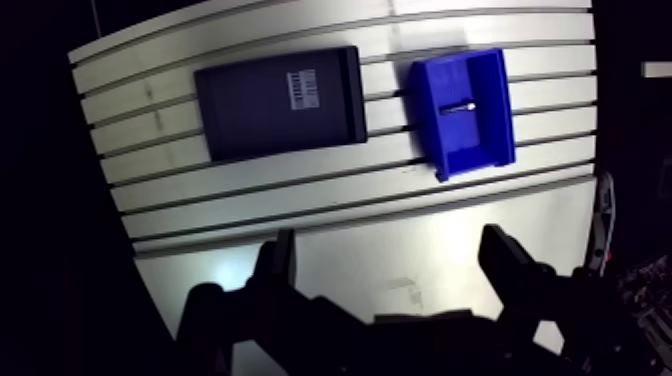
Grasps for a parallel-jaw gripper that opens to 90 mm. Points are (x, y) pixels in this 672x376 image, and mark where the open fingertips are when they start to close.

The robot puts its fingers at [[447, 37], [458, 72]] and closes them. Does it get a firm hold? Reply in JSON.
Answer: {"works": true}

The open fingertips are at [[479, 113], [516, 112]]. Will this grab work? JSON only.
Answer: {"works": true}

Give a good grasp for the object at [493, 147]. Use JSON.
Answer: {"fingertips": [[415, 130], [448, 115]]}

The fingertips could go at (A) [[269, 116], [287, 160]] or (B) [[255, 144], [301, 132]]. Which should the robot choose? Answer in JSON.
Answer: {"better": "A", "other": "too_narrow"}

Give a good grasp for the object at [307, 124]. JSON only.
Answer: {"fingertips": [[250, 111], [300, 154]]}

